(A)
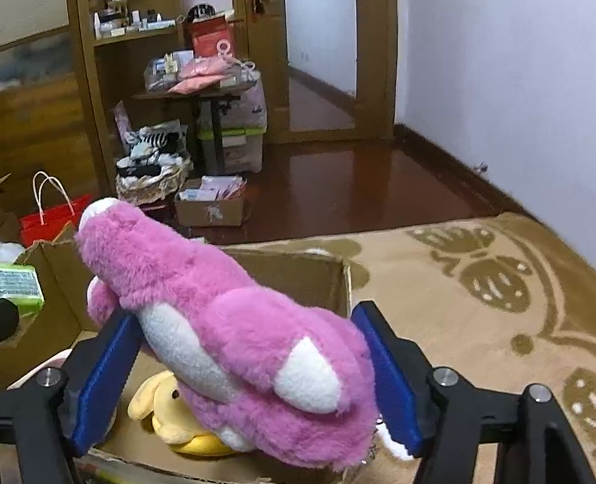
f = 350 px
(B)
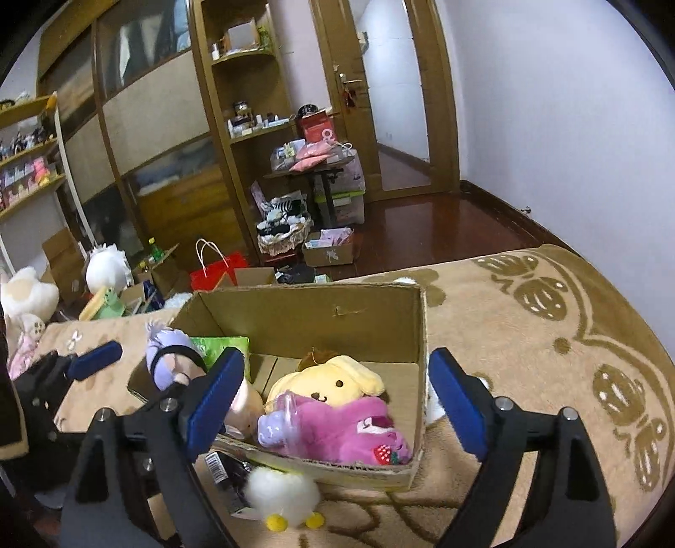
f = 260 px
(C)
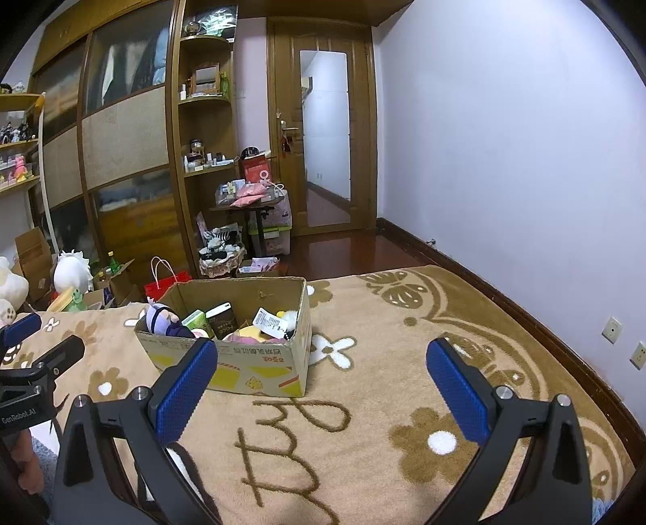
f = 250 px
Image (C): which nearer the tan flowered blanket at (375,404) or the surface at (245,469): The surface at (245,469).
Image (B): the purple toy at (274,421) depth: 6.6 inches.
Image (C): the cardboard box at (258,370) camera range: 10.6 inches.
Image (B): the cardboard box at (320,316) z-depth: 9.3 inches.
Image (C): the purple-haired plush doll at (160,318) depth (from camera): 10.8 inches.
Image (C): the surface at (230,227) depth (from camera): 58.9 inches.
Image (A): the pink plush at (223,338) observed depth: 3.4 inches.
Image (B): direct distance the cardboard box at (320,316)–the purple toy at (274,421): 4.1 inches.
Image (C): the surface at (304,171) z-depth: 72.0 inches.
